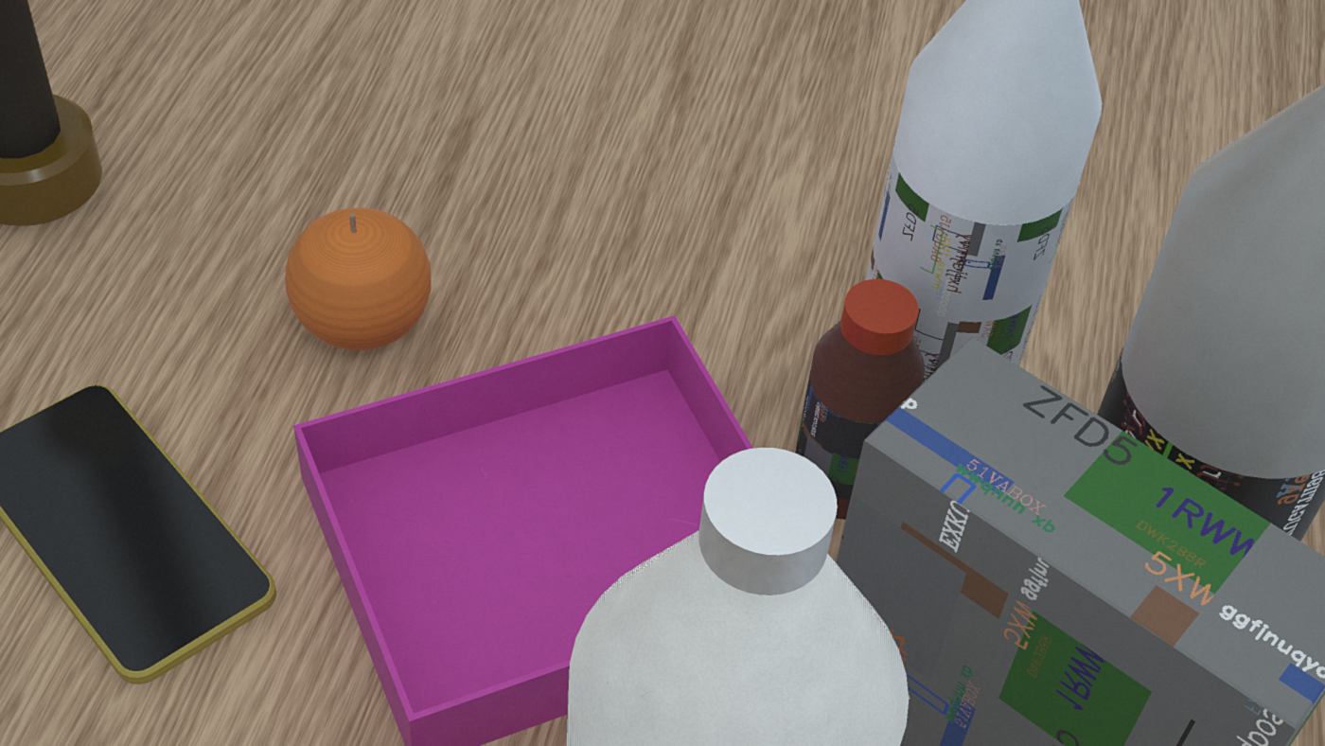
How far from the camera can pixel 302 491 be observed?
0.78 meters

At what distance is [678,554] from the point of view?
1.401 feet

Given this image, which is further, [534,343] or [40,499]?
[534,343]

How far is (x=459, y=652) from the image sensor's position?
0.72m

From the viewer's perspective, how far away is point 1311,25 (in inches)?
40.82

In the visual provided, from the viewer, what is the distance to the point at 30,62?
2.695 ft

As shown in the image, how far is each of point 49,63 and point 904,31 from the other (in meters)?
0.47

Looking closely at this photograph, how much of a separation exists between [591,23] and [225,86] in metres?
0.21

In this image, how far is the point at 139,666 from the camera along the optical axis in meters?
0.70

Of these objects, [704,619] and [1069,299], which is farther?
[1069,299]

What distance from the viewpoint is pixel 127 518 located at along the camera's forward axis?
75.1 cm

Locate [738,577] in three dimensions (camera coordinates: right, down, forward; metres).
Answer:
(0.017, 0.046, 0.396)

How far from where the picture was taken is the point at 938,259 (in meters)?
0.72

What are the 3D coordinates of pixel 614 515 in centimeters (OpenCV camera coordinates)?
(-2.1, 6.2, 77.3)

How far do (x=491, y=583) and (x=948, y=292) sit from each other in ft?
0.74

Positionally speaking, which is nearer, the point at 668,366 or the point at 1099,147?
the point at 668,366

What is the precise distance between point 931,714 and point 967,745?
1.6cm
